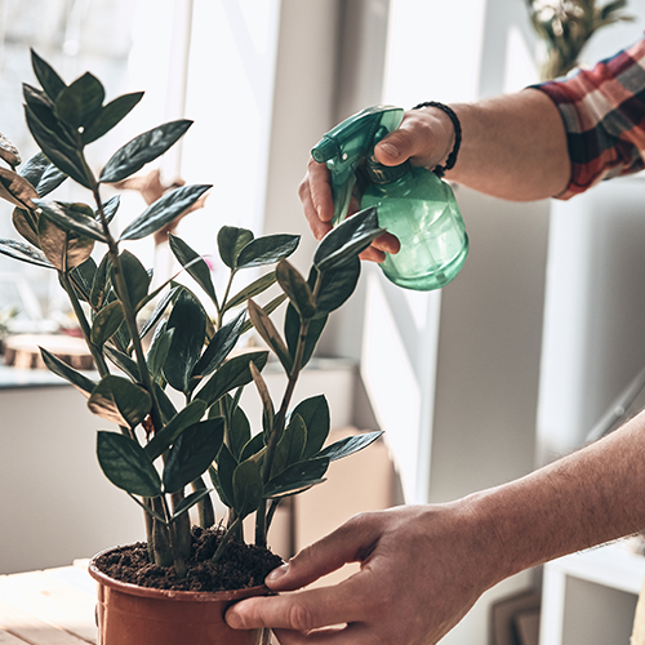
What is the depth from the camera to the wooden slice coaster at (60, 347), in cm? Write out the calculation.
Edges: (3, 351), (91, 353)
Physical size across the line of sight ≈ 18.2 cm
Size in the image = √((91 − 3)² + (353 − 351)²) = 88 px
Focal length ≈ 960 px
Distance = focal length × physical size / size in the image = 960 × 18.2 / 88 = 198.5 cm
